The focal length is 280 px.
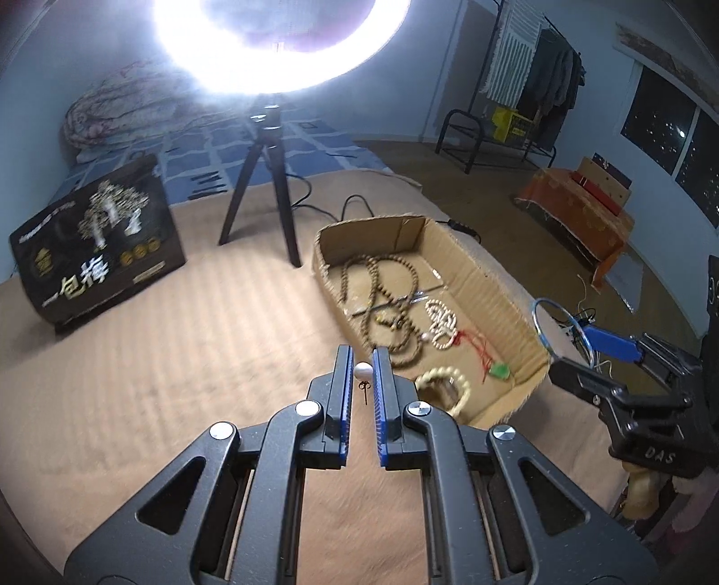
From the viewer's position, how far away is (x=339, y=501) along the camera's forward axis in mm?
176

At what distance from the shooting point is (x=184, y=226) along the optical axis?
36.8cm

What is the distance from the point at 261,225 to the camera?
40.1 centimetres

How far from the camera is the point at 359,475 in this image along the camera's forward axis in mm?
195

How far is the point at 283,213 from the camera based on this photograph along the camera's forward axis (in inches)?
12.87

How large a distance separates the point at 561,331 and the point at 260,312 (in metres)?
0.450

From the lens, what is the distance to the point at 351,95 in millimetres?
1466

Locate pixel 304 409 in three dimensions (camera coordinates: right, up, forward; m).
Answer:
(-0.017, -0.039, 0.078)

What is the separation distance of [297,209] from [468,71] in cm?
216.9

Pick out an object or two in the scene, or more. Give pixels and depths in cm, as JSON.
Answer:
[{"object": "tan blanket", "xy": [179, 342], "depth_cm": 24.6}, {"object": "small pearl earring", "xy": [363, 371], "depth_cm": 13.0}, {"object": "box", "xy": [479, 294], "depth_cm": 31.8}]

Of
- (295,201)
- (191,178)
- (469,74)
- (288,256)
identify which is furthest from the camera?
(469,74)

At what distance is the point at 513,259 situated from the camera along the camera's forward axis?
1066 millimetres

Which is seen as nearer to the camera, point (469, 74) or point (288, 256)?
point (288, 256)

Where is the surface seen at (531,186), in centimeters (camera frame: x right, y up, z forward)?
(101.1, 57.2, 133.9)

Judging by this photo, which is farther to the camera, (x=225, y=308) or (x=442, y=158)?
(x=442, y=158)

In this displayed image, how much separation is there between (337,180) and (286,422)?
0.523m

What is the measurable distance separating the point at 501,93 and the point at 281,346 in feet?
6.865

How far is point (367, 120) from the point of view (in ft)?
5.447
